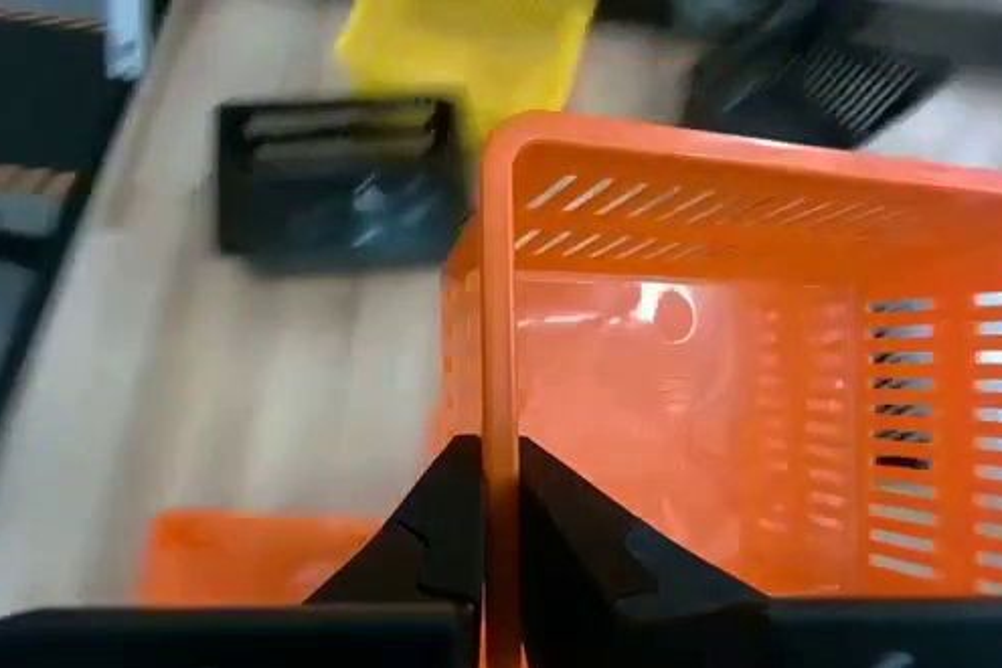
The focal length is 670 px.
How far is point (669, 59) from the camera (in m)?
0.513
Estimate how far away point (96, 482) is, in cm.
37.1
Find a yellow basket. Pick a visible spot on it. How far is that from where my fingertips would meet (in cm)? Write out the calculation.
Where the fingertips would meet: pixel (506, 478), depth ≈ 10.9 cm
Yellow basket: pixel (484, 49), depth ≈ 49.9 cm
Ahead = object depth − fingertip depth = 49.9 − 10.9 = 39.0 cm
Right of the fingertips ≈ 2.2 cm
Down from the fingertips ≈ -25.7 cm
Straight-line distance = √(ahead² + right² + down²) = √(39.0² + 2.2² + (-25.7)²) = 46.8 cm
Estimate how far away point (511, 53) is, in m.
0.497
